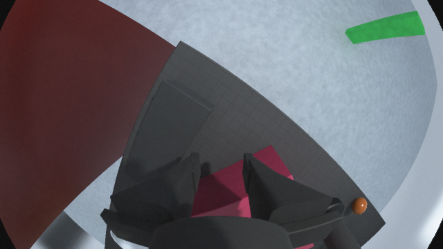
> I want the one farther from the camera, the surface at [150, 109] or the ball seen at [359, 205].
It's the ball seen at [359, 205].
> From this vantage point, how far off is the surface at [344, 94]?
Around 1.012 m.
> Estimate depth: the surface at [262, 72].
Roughly 0.997 m.
> What's the z-distance of the surface at [234, 69] from the camera?
It's 0.998 m away.
> i need the depth for the surface at [122, 104]
Somewhere near 0.632 m.
